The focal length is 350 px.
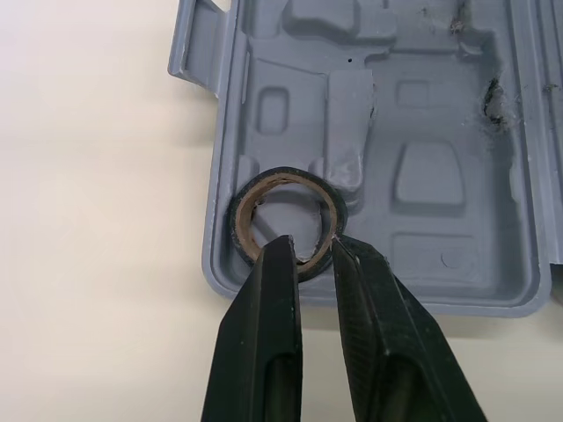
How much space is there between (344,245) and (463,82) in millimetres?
112

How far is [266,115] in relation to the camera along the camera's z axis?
0.495 ft

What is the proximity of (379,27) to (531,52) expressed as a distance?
60 mm

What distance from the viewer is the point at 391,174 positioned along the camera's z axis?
0.467 feet

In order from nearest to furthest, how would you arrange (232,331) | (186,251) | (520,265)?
(232,331), (520,265), (186,251)

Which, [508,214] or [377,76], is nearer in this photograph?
[508,214]

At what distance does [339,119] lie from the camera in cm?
13.9

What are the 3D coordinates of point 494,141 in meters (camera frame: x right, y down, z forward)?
(0.085, -0.029, 0.138)

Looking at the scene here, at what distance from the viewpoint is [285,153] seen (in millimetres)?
145

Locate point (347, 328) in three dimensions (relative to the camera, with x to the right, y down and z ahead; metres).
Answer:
(0.014, 0.025, 0.076)

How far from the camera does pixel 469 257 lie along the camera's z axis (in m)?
0.134

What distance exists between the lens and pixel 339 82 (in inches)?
5.61

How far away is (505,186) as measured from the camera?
5.14 inches

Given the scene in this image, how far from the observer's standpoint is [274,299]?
0.224 ft

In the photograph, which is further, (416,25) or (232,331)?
(416,25)

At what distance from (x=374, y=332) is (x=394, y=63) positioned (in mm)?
133

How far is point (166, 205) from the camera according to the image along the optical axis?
15.3cm

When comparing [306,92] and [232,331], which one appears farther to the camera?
[306,92]

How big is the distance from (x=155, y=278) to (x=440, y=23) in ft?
0.553

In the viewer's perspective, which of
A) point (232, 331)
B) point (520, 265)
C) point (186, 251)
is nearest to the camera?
point (232, 331)

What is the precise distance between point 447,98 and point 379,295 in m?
0.118

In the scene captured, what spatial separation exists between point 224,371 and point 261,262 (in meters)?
0.029

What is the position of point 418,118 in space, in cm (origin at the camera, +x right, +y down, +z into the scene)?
(5.8, -4.1, 14.8)
